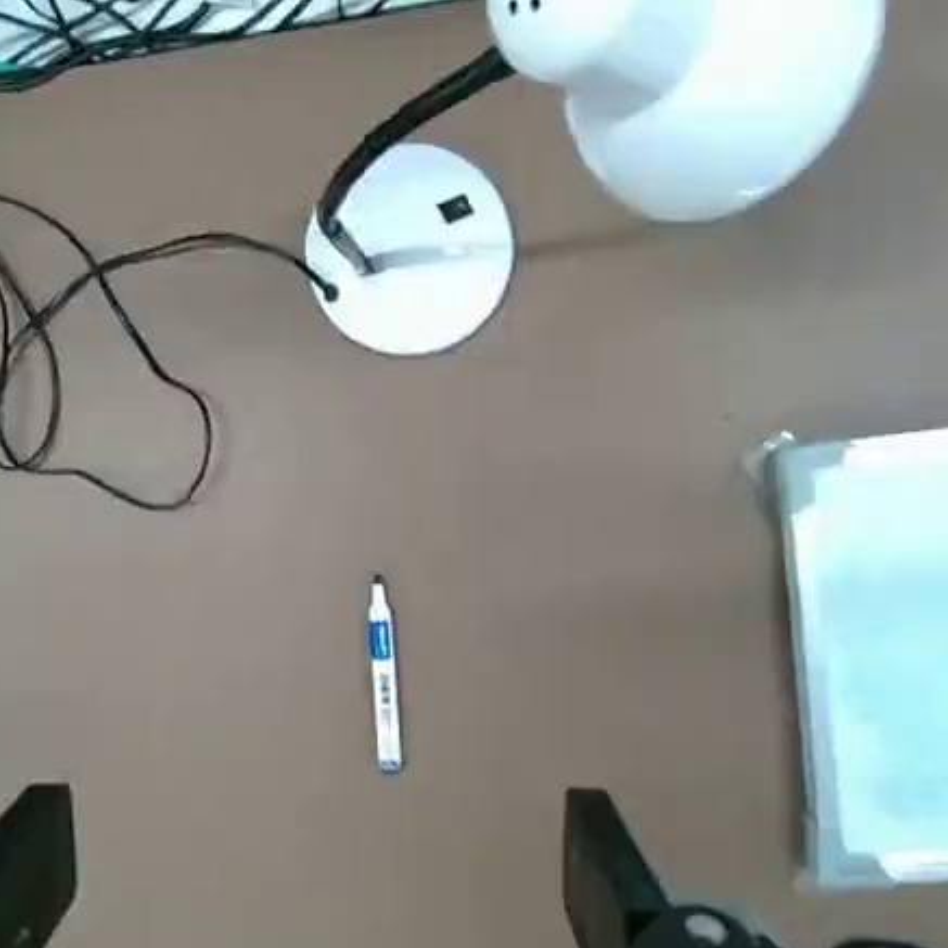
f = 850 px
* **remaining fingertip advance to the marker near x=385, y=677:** 42 centimeters
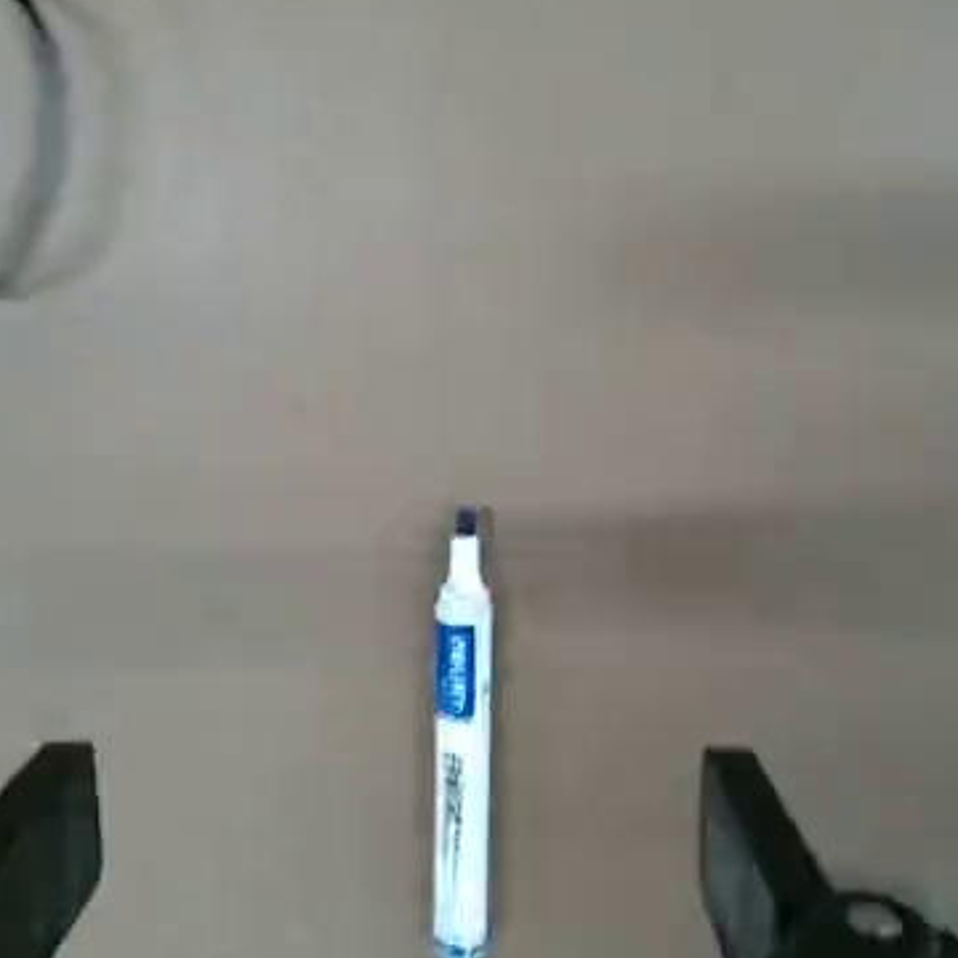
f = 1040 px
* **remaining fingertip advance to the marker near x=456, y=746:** 14 centimeters
